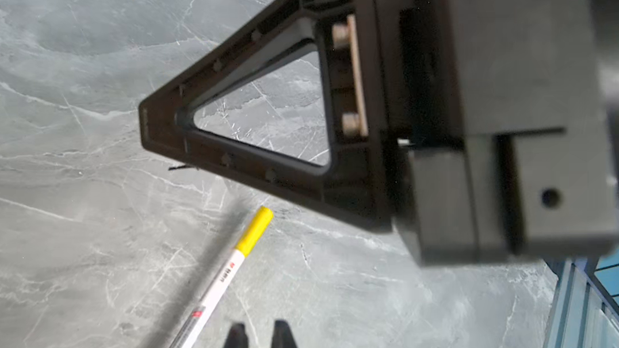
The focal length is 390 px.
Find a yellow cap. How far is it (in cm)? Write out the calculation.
Location: (260, 217)
Edge pixels: (241, 252), (268, 209)
Apparent size = sqrt((268 - 241)^2 + (252 - 209)^2) = 51 px
Real size ≈ 3.7 cm
Depth = focal length * real size / apparent size = 390 * 3.7 / 51 = 28.3 cm
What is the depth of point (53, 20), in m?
0.306
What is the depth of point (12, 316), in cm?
20.4
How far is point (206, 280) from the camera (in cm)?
26.6
